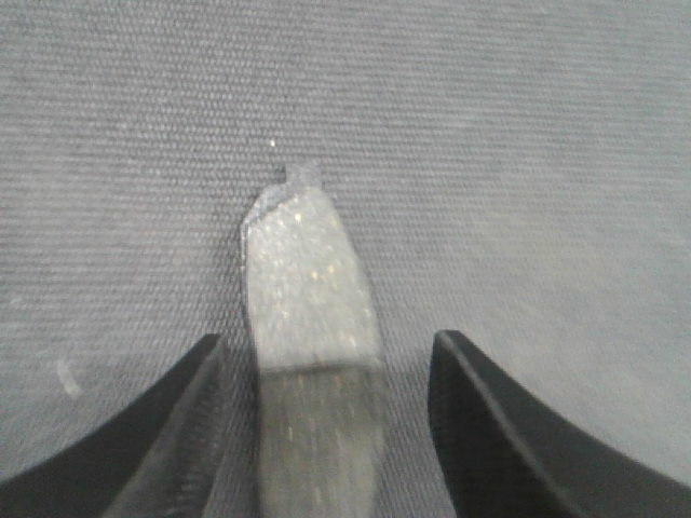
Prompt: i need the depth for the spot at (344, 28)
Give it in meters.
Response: 0.166 meters

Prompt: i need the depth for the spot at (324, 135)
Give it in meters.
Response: 0.162 meters

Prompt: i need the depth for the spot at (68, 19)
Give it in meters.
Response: 0.154 meters

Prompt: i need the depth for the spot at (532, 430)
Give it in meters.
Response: 0.080 meters

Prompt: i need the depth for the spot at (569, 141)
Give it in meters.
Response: 0.174 meters

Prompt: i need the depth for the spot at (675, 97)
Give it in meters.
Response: 0.181 meters

